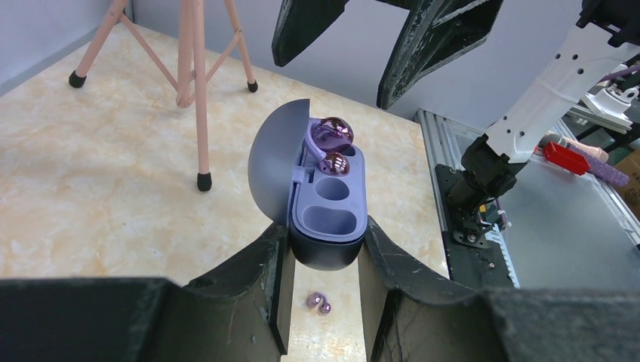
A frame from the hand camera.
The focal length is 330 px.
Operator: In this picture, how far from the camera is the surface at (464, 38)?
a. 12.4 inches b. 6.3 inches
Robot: b. 6.3 inches
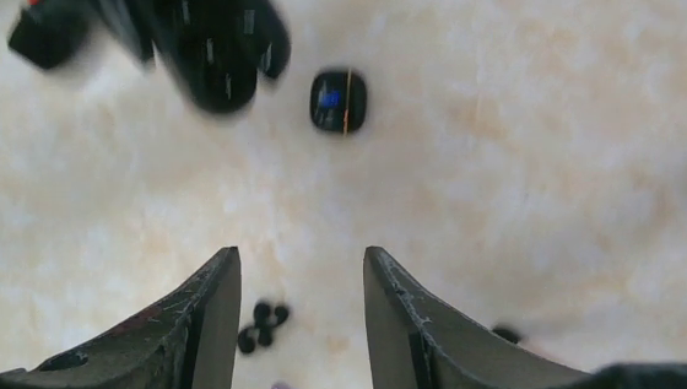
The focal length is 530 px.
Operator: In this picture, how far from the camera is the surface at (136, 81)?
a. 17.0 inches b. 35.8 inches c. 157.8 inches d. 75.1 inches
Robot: a. 17.0 inches
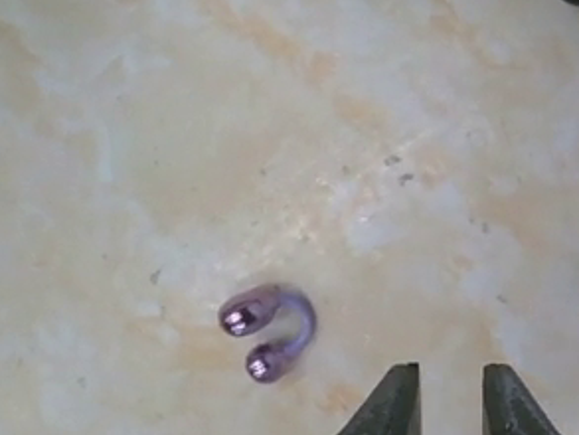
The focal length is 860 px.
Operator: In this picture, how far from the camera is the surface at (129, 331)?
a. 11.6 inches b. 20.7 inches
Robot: a. 11.6 inches
